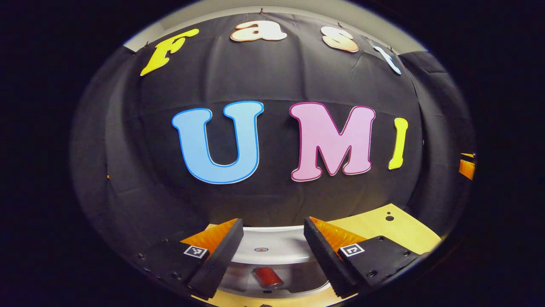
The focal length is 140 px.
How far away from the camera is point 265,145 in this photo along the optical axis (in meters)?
0.445

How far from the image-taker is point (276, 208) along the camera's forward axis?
53.7cm

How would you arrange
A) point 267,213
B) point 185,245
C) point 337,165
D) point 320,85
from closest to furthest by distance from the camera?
point 185,245 → point 320,85 → point 337,165 → point 267,213

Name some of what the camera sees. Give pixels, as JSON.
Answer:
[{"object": "pop can", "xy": [267, 277]}]

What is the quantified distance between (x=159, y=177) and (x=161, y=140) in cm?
20.0

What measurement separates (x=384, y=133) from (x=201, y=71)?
0.790 meters

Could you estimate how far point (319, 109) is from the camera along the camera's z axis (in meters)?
0.409

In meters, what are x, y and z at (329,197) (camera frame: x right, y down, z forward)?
(0.249, 0.196, 0.530)

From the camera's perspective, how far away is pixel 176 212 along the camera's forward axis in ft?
1.730

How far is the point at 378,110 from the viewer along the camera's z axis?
408mm

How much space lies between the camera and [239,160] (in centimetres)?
45.0

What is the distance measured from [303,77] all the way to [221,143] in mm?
378

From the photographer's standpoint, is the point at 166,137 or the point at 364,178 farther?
the point at 364,178

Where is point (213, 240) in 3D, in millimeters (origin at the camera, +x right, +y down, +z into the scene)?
(-50, 79, 86)

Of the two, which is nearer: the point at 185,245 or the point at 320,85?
the point at 185,245

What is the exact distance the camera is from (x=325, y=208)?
1.819 feet

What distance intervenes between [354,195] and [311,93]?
1.775ft

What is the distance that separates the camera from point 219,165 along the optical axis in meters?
0.449
